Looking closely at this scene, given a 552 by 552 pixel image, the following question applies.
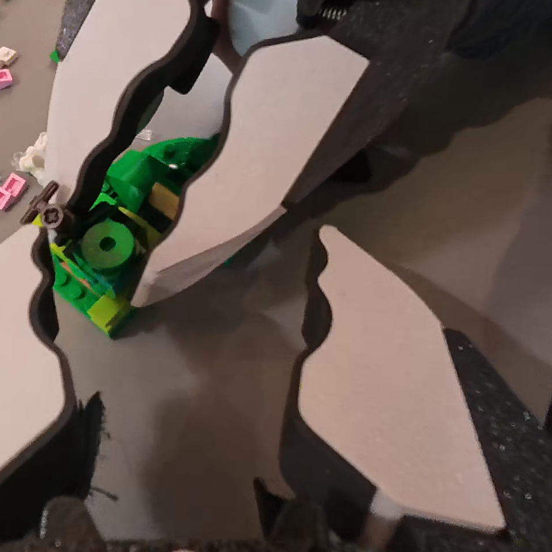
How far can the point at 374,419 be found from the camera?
0.254 ft

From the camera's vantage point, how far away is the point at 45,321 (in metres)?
0.091

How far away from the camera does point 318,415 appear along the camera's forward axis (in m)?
0.076

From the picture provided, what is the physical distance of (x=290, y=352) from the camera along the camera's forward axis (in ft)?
0.564

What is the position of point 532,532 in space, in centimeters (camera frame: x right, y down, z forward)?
(3.1, 3.2, 6.7)

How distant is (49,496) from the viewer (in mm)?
67

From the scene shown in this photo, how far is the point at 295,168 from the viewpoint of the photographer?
4.84 inches

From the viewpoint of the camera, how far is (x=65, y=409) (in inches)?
2.67

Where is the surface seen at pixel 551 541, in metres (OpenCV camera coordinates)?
(0.032, 0.032, 0.067)

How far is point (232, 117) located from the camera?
120mm

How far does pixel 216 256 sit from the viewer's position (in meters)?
0.133

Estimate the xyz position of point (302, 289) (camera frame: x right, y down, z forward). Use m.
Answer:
(0.008, 0.005, 0.183)
